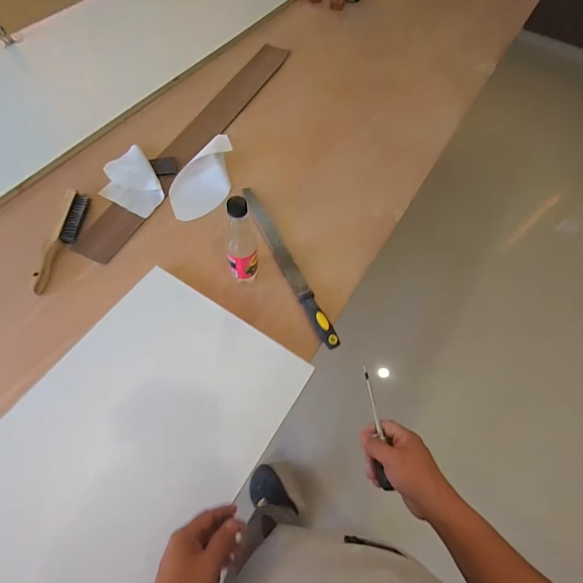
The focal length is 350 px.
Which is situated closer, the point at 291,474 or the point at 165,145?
the point at 165,145

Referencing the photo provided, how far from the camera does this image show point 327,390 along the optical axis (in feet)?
3.937

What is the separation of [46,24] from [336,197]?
102.0cm

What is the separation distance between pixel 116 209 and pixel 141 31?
758 millimetres

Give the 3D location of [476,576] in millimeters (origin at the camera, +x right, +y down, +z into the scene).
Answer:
(193, 298, 370)

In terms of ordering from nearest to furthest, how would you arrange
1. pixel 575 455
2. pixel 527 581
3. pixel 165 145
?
pixel 527 581
pixel 165 145
pixel 575 455

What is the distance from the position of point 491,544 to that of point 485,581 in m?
0.034

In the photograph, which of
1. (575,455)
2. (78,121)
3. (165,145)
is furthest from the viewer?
(575,455)

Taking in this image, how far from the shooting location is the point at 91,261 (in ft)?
2.262

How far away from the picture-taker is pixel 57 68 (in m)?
1.082

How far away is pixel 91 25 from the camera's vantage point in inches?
42.40

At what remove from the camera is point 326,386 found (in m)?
1.205

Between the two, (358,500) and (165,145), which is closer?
(165,145)

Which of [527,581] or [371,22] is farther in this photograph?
[371,22]

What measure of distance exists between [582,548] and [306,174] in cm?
189.6

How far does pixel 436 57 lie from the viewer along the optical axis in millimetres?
1123

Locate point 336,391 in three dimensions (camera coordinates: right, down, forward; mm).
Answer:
(151, 335, 1189)

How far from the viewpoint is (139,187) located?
775mm

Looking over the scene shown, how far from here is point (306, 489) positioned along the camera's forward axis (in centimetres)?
114.1

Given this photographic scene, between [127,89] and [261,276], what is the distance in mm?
953

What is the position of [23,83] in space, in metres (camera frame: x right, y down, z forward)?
(-0.795, -0.619, 1.054)

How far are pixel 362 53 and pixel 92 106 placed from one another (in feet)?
2.940

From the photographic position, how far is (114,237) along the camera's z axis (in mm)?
720
